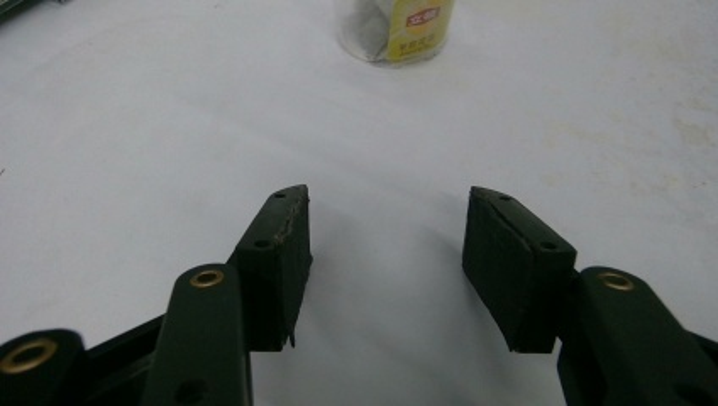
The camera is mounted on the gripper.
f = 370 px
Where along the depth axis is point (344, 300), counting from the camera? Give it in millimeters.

I'd estimate 106 mm.

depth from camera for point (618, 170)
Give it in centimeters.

About 12.6 cm from the camera.

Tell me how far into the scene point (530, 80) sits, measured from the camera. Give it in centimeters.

About 15.0 cm.

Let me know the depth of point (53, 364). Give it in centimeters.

Around 5.0 cm.

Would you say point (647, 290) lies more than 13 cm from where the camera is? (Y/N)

N.

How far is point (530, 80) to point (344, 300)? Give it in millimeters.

Around 116 mm, point to point.

